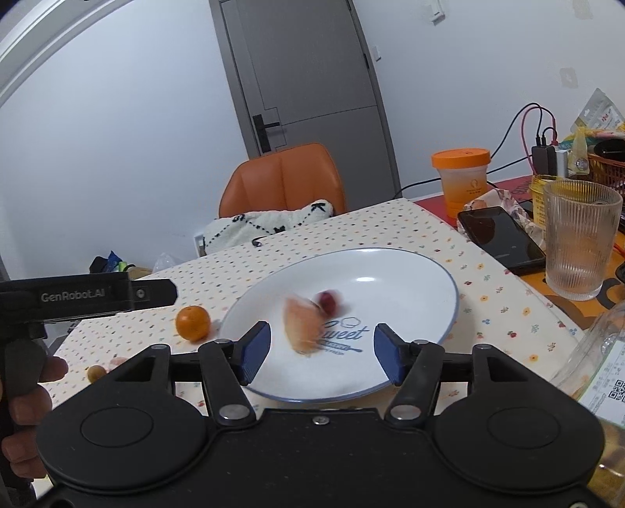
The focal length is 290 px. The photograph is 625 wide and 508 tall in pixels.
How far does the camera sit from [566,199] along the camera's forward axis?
0.584 feet

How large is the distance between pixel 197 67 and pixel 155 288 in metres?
1.810

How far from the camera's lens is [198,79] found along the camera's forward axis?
1.406 metres

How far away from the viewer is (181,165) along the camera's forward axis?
1.585 m

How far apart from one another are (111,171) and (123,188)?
15.3 centimetres

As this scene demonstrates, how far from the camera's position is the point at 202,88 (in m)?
1.437

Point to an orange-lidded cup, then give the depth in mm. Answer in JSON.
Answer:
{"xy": [461, 180], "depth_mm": 404}

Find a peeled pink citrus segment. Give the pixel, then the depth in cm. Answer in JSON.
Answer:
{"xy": [303, 326], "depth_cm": 24.9}

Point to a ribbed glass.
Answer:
[580,238]

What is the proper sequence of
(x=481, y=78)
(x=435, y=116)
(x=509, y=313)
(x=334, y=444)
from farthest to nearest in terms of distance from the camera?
1. (x=435, y=116)
2. (x=481, y=78)
3. (x=509, y=313)
4. (x=334, y=444)

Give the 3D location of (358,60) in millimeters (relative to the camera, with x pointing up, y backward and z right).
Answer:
(1229, -1500, 235)

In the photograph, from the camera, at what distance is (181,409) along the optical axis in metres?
0.053

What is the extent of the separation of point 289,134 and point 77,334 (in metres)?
1.544

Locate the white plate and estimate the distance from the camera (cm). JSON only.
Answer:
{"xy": [410, 274], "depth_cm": 27.4}

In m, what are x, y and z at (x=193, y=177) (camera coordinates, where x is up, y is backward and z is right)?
(0.497, -1.628, -0.780)

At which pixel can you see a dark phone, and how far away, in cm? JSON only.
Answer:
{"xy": [500, 235], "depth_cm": 31.3}

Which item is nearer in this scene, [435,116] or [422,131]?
[435,116]

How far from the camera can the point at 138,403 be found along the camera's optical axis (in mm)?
52

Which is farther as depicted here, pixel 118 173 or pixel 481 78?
pixel 118 173

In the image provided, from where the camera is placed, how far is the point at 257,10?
1279mm

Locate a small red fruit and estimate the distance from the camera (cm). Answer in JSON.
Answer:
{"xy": [329, 302], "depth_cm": 28.8}

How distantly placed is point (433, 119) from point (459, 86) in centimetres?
28.4

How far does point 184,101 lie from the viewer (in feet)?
4.735
